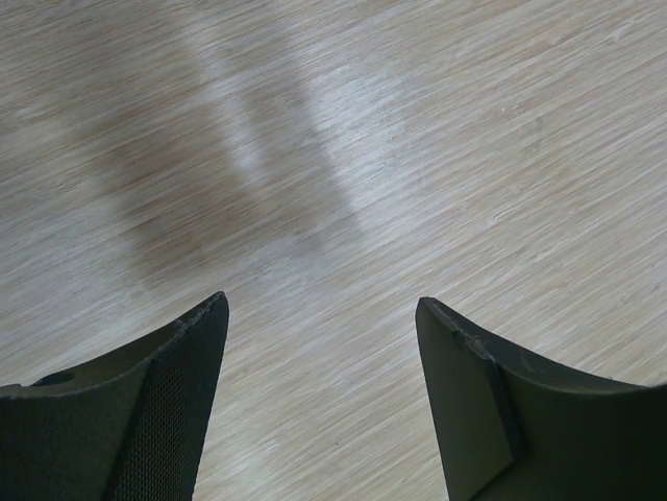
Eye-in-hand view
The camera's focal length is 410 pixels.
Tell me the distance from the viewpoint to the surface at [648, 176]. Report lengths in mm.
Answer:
247mm
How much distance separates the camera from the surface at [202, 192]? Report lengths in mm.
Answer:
153mm
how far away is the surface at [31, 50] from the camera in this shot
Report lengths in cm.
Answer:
11.9cm
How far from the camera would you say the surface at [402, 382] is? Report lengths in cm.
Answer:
23.7cm
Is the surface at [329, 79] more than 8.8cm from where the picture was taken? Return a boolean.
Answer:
true
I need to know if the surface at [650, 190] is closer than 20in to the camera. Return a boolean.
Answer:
true
